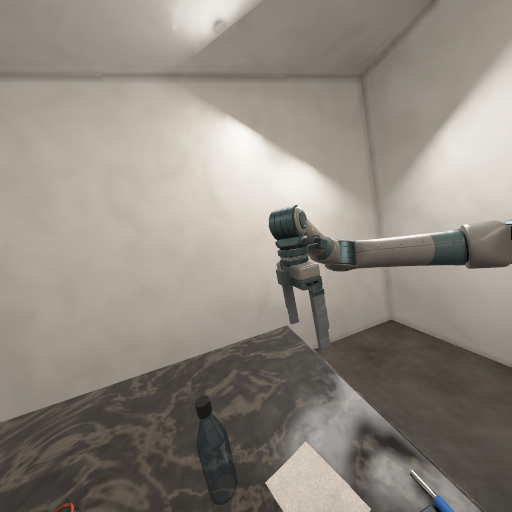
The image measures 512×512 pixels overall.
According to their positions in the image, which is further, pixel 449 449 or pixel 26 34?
pixel 26 34

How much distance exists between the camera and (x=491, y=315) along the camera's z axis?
4.574ft

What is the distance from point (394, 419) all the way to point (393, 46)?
8.878ft

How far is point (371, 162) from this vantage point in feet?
6.608

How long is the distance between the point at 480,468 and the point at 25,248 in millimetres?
2771

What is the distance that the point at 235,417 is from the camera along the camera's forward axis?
1.841 feet

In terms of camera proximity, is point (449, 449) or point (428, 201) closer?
point (449, 449)

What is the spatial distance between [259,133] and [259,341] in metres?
1.635

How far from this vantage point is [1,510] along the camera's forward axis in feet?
1.468

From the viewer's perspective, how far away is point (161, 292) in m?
1.560

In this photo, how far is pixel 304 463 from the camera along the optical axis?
1.379ft

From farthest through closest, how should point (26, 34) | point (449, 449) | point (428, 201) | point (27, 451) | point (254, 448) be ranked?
point (428, 201) > point (26, 34) > point (449, 449) > point (27, 451) > point (254, 448)

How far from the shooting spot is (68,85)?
1.329 meters

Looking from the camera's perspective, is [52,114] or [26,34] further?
[52,114]

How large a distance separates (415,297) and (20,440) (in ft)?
8.528

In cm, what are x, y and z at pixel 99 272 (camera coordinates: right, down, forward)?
(-113.5, 12.0, 144.0)

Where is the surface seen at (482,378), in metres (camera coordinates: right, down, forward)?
(1.503, 0.813, 1.317)

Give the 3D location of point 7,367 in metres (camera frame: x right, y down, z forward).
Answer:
(-1.665, 0.747, 1.331)

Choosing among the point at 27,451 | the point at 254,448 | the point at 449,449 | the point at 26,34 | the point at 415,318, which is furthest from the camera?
the point at 415,318

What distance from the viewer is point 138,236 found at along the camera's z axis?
4.900 feet

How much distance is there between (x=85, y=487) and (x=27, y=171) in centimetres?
176.0

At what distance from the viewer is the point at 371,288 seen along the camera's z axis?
211.3cm

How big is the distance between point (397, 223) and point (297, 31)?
5.590ft
